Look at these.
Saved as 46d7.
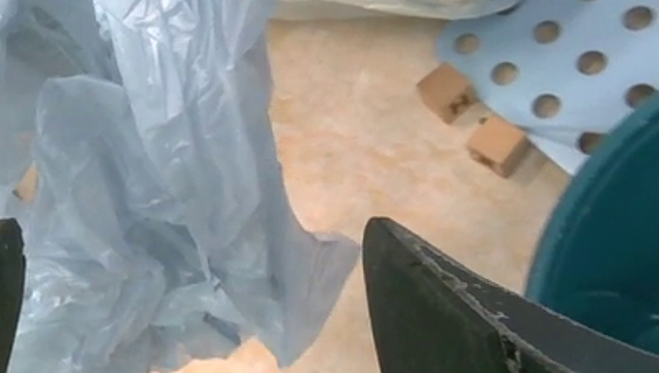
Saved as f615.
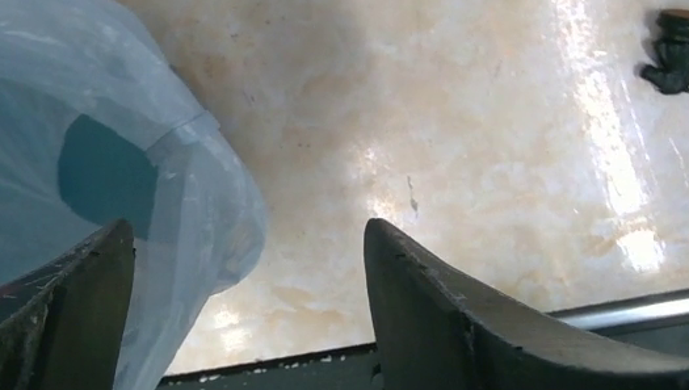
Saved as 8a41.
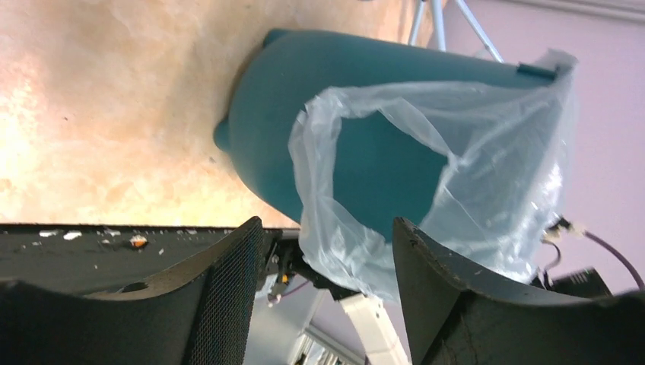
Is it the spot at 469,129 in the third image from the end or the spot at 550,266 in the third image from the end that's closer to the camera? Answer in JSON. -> {"estimate": "spot at 550,266 in the third image from the end"}
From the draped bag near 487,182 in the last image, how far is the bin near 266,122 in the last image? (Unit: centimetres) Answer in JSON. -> {"estimate_cm": 18.5}
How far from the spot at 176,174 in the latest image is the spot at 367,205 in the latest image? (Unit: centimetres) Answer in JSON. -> {"estimate_cm": 19.3}
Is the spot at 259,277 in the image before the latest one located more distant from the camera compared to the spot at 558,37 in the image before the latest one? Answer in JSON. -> {"estimate": true}
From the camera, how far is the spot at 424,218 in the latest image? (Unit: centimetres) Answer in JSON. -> {"estimate_cm": 22.3}
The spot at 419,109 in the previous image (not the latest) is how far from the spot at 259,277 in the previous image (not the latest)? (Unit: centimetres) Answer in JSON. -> {"estimate_cm": 15.9}
